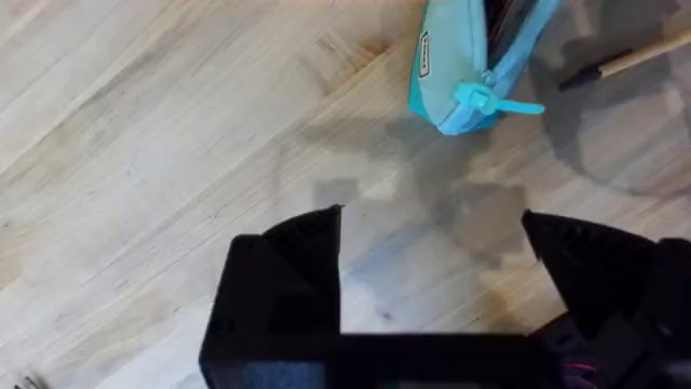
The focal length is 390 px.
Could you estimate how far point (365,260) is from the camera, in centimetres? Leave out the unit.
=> 37.2
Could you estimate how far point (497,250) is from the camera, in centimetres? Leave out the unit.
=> 36.1
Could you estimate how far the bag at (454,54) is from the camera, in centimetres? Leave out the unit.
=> 27.5
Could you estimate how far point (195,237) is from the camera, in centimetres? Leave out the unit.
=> 38.6
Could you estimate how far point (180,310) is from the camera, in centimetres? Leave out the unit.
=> 39.4
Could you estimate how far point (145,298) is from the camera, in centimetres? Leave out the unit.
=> 39.7
